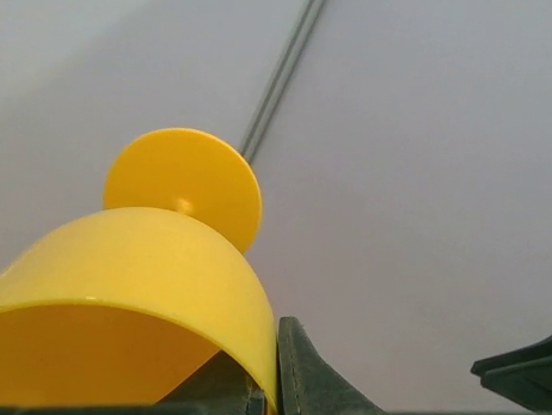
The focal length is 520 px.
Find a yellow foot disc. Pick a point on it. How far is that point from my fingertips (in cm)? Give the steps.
Where the fingertips would meet: pixel (271, 318), depth ≈ 14.9 cm
Yellow foot disc: pixel (178, 171), depth ≈ 23.2 cm
Forward = object depth - fingertip depth = 23.2 - 14.9 = 8.3 cm
Right of the fingertips ≈ -4.2 cm
Down from the fingertips ≈ -5.5 cm
Straight-line distance = √(forward² + right² + down²) = √(8.3² + (-4.2)² + (-5.5)²) = 10.8 cm
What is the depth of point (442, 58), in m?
0.808
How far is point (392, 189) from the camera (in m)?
0.893
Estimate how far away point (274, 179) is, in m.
1.034
